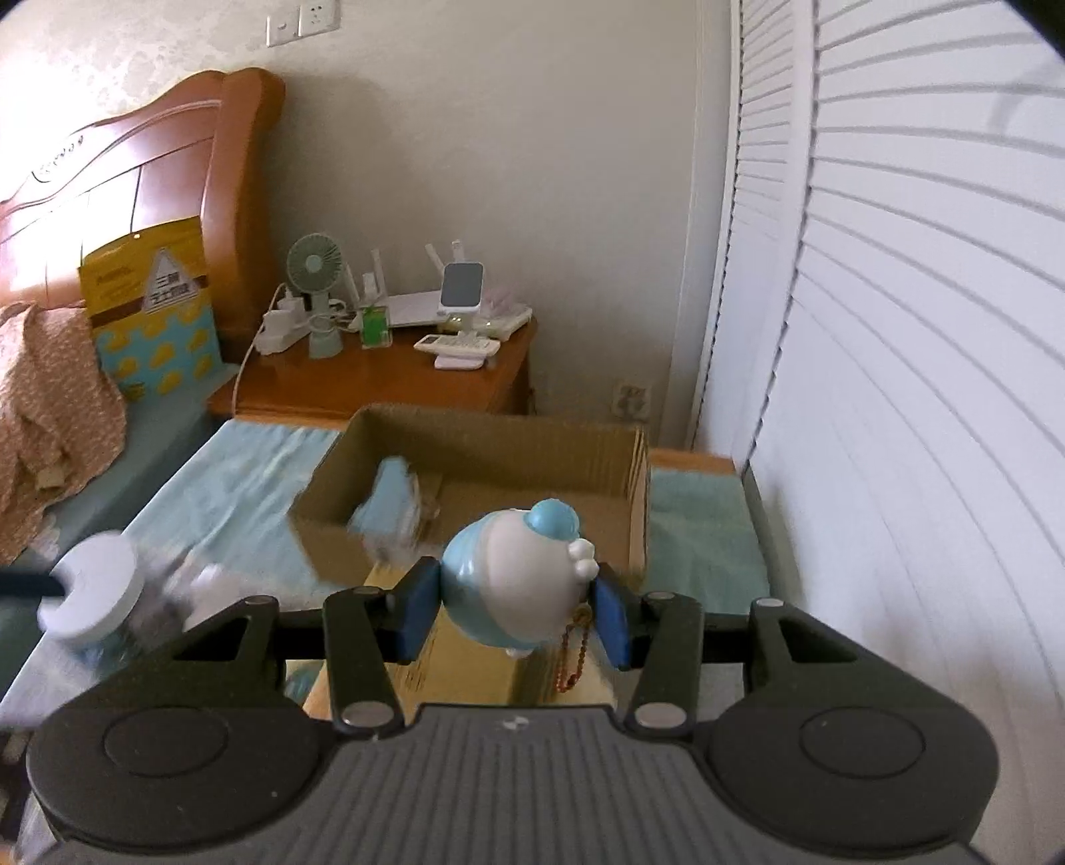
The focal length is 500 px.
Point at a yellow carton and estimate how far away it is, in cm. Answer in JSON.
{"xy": [146, 295], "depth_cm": 65.6}
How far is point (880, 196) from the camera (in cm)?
20.1
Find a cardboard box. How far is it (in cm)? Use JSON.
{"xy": [482, 464], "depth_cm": 39.9}
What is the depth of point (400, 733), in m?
0.054
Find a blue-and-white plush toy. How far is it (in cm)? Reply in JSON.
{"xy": [516, 571], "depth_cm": 12.3}
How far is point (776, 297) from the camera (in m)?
0.387
